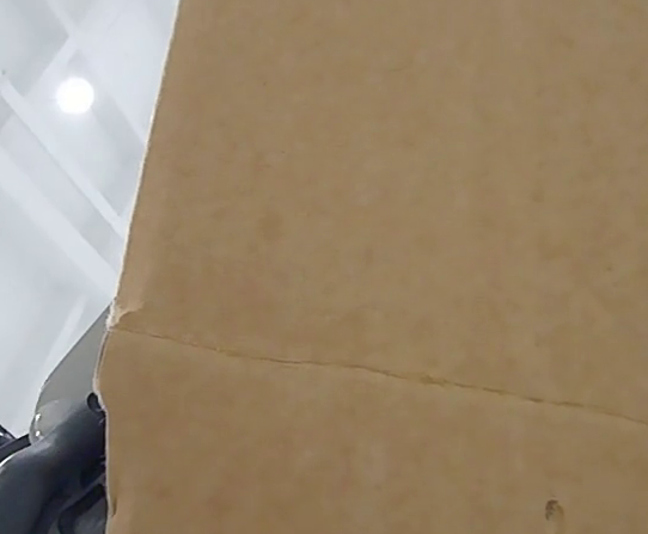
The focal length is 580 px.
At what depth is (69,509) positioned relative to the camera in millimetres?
72

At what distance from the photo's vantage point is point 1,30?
3334mm

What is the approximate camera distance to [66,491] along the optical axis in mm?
72

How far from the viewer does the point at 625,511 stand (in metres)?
0.055

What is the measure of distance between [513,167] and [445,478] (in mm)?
33

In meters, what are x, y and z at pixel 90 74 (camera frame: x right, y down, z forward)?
(-1.731, -1.389, 3.850)

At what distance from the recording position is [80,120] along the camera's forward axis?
378.4 cm

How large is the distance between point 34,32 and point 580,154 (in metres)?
4.309

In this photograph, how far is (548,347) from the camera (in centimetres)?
5.9

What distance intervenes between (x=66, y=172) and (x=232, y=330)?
13.191 feet

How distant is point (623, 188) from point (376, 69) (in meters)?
0.030

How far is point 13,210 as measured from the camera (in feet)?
10.992

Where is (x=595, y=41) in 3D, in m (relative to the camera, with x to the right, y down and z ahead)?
(0.032, -0.027, 0.072)

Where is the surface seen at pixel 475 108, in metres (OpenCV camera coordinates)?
(0.016, -0.018, 0.068)

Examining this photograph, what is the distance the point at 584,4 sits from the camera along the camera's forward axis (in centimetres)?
7.4

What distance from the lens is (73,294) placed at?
3.848m
